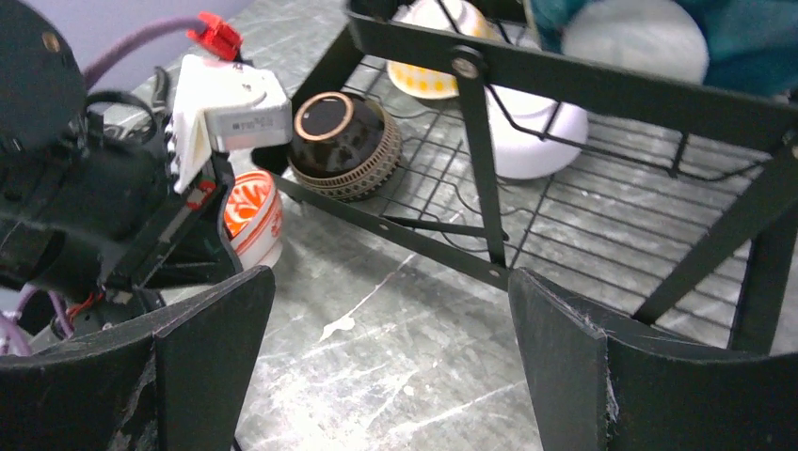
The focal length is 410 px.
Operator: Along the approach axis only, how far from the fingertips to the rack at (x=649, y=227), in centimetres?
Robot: 13.3
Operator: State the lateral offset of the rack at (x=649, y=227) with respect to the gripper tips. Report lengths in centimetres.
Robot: right by 20.7
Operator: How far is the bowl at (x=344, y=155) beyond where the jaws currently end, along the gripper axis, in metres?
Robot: 0.190
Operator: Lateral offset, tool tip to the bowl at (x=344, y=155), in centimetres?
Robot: left by 4.8
